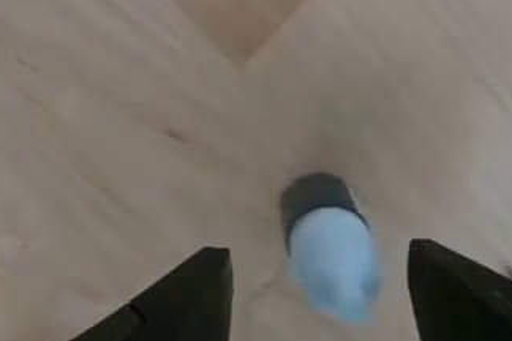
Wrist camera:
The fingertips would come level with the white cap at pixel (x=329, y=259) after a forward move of 0.6 cm.
